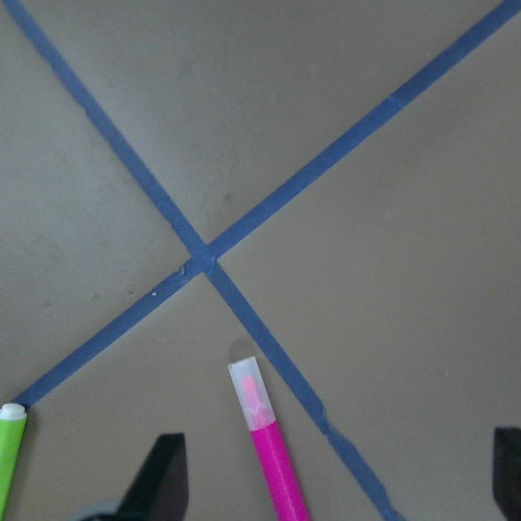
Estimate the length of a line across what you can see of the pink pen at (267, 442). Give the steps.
Real size ~ 1.6 cm
Edges: (254, 447), (283, 437)
Apparent size = sqrt((283 - 254)**2 + (447 - 437)**2) = 31 px
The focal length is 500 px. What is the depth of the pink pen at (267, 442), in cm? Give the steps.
Distance = focal length * real size / apparent size = 500 * 1.6 / 31 = 25.8 cm
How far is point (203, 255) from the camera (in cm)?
28.3
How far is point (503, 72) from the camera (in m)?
0.267
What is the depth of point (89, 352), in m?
0.289
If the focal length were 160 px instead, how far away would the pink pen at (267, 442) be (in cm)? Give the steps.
Distance = focal length * real size / apparent size = 160 * 1.6 / 31 = 8.3 cm
